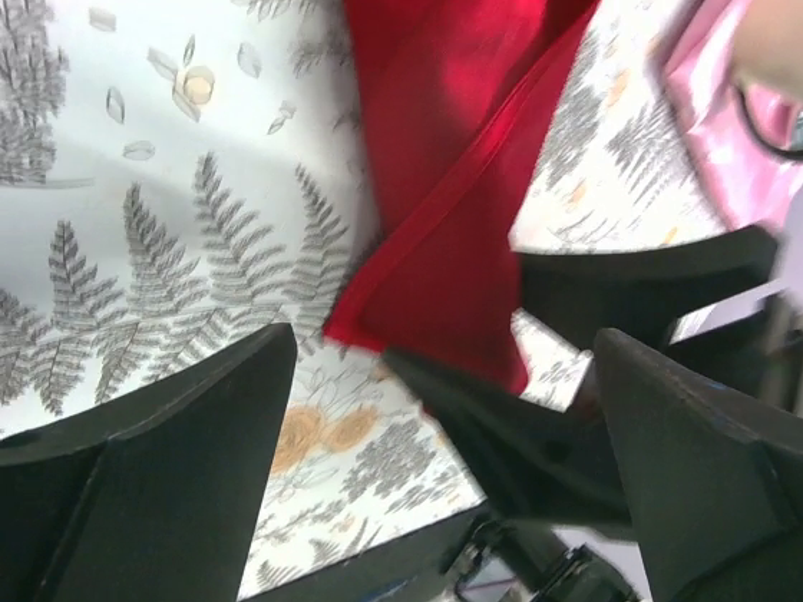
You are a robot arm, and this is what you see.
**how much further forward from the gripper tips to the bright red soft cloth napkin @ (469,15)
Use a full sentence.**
Looking down the gripper's axis, the fingertips are behind the bright red soft cloth napkin @ (469,15) by 6.8 centimetres.

